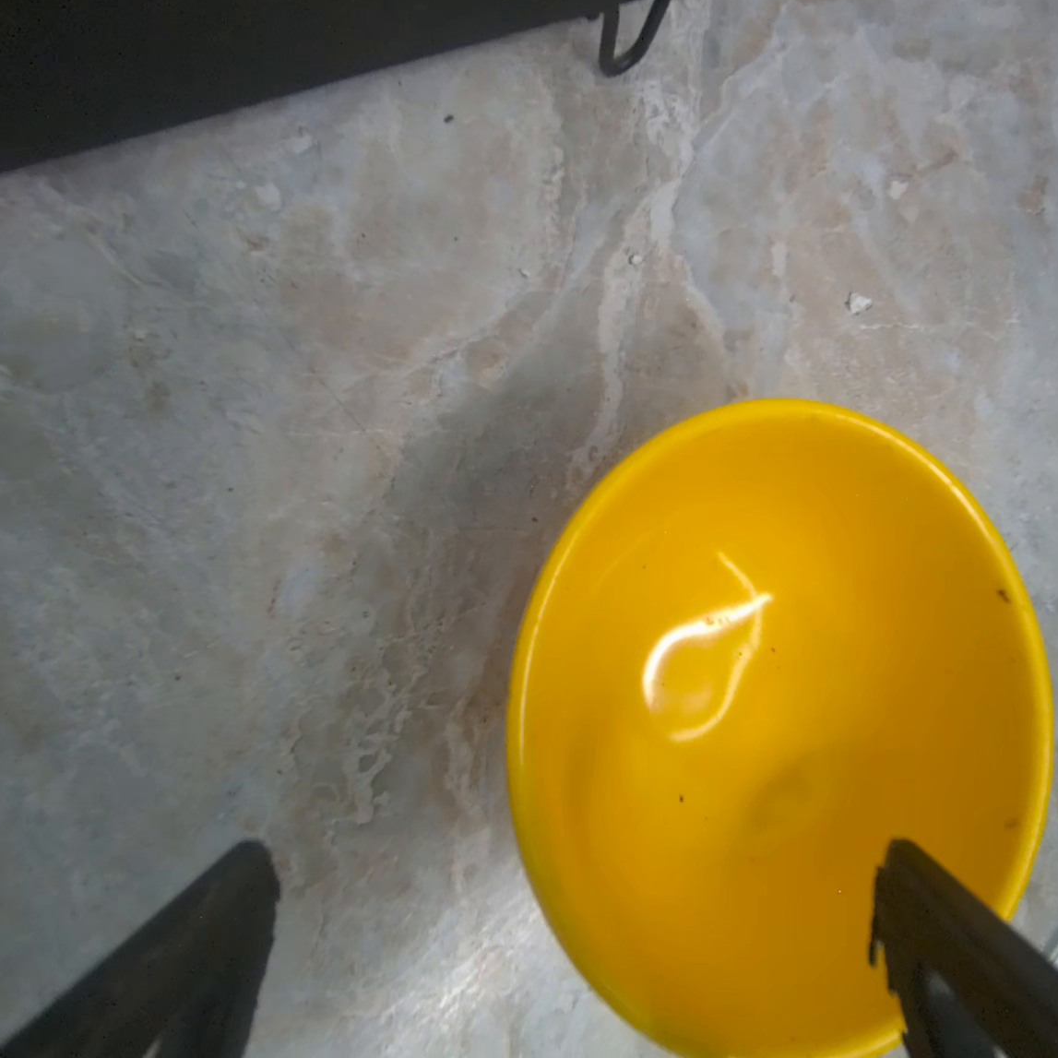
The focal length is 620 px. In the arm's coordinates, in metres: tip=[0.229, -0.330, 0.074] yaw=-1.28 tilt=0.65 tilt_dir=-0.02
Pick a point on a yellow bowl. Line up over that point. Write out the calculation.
Yellow bowl: at (784, 683)
Spot straight below the gripper: (560, 860)
Error right in the image: about 0.068 m
Error up in the image: about 0.020 m
Image right, in the arm's axes = (cos(yaw), sin(yaw)) = (cos(-1.28), sin(-1.28)) = (0.287, -0.958)
Image up, in the arm's axes = (-sin(yaw), cos(yaw)) = (0.958, 0.287)
Move = error right * image right + error up * image up = 0.068 * (0.287, -0.958) + 0.020 * (0.958, 0.287) = (0.039, -0.059) m
Goal = tip + move = (0.229, -0.330) + (0.039, -0.059) = (0.268, -0.389) m
Distance to move = sqrt(0.039^2 + (-0.059)^2) = 0.071 m
Lined up to begin with (within 0.02 m)? 0.071 >= 0.02, so no
